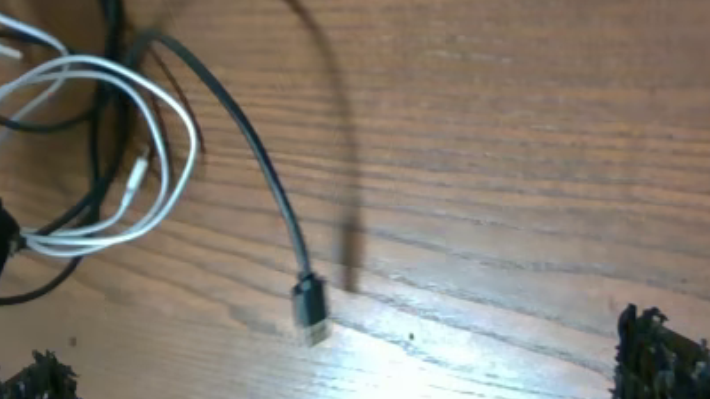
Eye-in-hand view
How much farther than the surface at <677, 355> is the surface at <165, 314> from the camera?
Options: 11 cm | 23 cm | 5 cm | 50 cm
23 cm

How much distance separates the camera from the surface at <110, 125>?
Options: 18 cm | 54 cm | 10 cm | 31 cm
31 cm

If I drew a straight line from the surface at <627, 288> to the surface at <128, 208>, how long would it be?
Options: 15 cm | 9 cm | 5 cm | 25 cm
25 cm

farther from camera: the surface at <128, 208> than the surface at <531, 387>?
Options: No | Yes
Yes

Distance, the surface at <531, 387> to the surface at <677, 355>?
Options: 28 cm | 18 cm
18 cm

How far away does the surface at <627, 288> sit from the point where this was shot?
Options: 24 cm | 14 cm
24 cm

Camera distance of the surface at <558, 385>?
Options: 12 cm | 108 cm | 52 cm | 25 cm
25 cm

